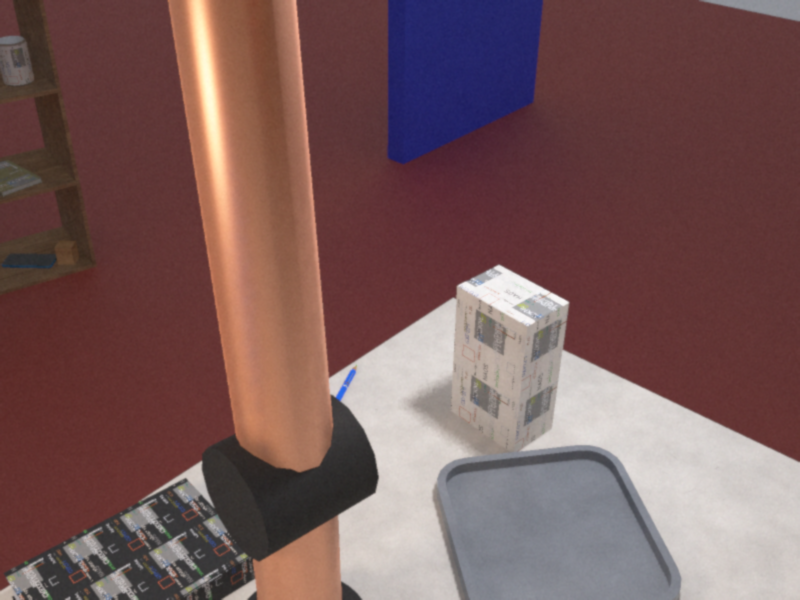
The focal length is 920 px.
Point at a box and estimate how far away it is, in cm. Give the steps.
Pixel: (507, 356)
Edge pixels: (493, 439), (515, 274)
Apparent span = √((515 - 493)² + (439 - 274)²) = 166 px
Actual span ≈ 17.2 cm
Distance from the camera = focal length · actual span / apparent span = 920 · 17.2 / 166 = 95.3 cm
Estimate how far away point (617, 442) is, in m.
0.943
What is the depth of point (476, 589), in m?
0.783
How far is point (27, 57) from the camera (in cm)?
233.7
